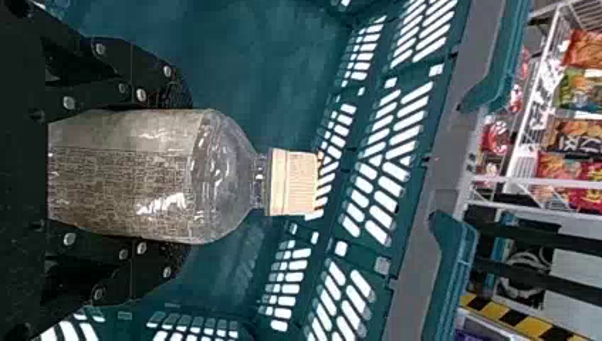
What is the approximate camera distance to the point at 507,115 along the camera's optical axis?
1260 millimetres

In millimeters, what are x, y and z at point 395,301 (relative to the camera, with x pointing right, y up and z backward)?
(62, -92, -213)

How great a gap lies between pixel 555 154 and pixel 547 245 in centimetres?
30.4

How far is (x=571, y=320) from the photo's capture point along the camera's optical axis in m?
1.467

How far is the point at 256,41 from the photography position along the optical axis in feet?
1.230

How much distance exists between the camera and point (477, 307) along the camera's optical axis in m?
1.803

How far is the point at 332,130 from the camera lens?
37.3 cm

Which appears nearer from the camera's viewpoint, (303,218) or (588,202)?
(303,218)

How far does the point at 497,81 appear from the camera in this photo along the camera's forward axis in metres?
0.210

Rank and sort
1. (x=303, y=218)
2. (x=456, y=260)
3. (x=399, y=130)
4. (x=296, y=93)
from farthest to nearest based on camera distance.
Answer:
(x=296, y=93) → (x=303, y=218) → (x=399, y=130) → (x=456, y=260)

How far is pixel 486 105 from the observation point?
21.5 centimetres

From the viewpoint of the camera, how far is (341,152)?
33.4 cm

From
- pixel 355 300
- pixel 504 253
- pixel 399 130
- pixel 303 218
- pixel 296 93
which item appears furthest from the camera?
pixel 504 253

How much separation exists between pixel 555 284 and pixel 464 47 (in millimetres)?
1331

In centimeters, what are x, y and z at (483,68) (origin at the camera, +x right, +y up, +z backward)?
(12.7, 7.2, -21.9)

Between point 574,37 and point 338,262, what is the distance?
1369 mm

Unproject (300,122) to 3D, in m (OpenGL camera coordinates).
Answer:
(-0.007, 0.060, -0.403)

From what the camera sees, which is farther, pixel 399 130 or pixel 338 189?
pixel 338 189

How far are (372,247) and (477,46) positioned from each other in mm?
175

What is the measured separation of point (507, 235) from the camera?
1.116 metres

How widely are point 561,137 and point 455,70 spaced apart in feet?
3.591

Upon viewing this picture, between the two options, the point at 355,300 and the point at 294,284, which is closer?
the point at 355,300

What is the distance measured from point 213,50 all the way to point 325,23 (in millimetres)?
160
